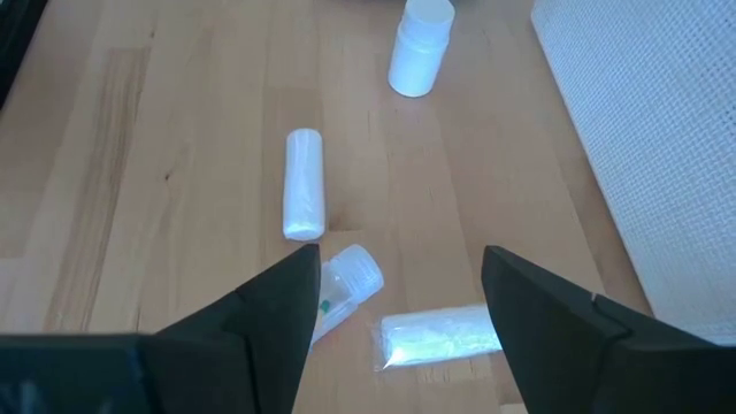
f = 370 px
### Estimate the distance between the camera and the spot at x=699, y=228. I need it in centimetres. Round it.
22cm

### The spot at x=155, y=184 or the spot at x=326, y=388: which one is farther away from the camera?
the spot at x=155, y=184

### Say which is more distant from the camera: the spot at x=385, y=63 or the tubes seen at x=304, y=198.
the spot at x=385, y=63

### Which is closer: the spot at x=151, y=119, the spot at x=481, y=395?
the spot at x=481, y=395

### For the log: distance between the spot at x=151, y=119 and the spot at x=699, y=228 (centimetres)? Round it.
37cm

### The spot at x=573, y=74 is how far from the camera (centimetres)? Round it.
32cm

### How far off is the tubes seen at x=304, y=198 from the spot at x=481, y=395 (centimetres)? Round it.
16cm

